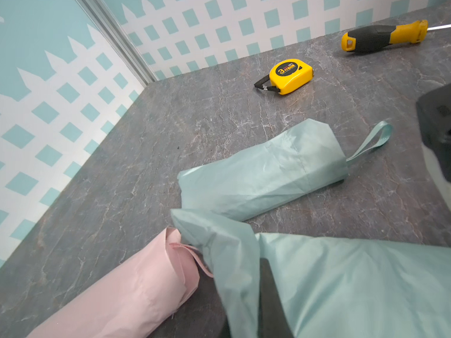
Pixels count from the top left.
Q: Please work out how wide the yellow tape measure at <291, 74> is.
A: 7.2 centimetres.
Q: distance from the yellow tape measure at <291, 74> to the screwdriver at <369, 38>?
A: 12.4 centimetres.
